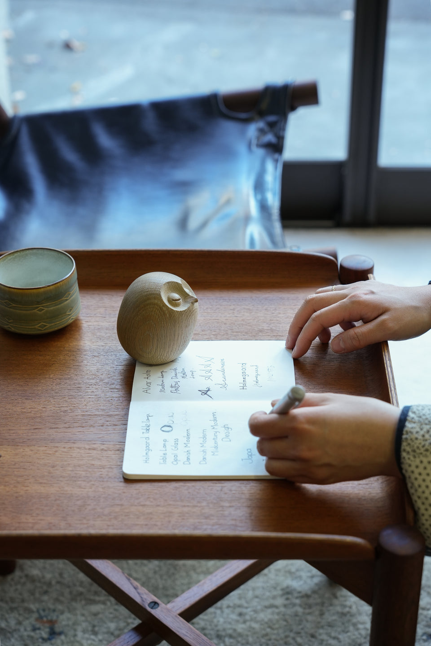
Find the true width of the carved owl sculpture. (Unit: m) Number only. 0.072
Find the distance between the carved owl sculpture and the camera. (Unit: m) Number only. 0.862
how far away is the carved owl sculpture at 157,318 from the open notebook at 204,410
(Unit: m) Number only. 0.096
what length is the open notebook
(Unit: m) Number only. 0.185
